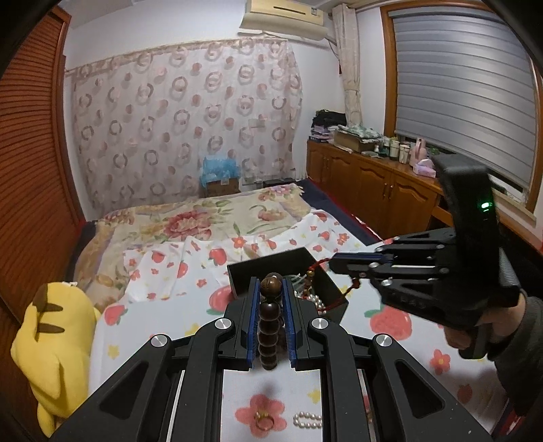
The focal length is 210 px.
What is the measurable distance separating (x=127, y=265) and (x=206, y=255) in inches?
13.94

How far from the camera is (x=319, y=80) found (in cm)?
180.8

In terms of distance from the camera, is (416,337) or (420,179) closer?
(416,337)

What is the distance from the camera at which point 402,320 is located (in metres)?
0.263

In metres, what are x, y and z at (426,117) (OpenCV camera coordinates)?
(1.298, -0.954, 1.196)

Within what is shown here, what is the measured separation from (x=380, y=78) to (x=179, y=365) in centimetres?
229.4

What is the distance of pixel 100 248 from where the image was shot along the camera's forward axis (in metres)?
0.755

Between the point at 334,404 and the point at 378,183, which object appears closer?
the point at 334,404

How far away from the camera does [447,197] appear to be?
4.28 inches

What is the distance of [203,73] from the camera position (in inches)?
56.12

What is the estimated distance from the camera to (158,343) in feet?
0.203

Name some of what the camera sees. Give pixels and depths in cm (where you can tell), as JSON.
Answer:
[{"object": "small gold ring", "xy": [265, 423]}, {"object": "black box", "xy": [326, 289], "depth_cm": 28.6}, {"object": "red braided cord bracelet", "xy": [317, 272]}, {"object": "yellow plush toy", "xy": [51, 350]}]

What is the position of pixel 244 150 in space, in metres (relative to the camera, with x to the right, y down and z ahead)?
(-0.271, -0.800, 1.965)

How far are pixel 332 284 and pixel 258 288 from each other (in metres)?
0.188

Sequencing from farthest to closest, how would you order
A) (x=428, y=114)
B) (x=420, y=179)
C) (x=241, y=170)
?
(x=241, y=170), (x=428, y=114), (x=420, y=179)

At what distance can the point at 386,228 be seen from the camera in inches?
56.46

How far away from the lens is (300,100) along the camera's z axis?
6.090 ft

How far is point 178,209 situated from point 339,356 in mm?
1299
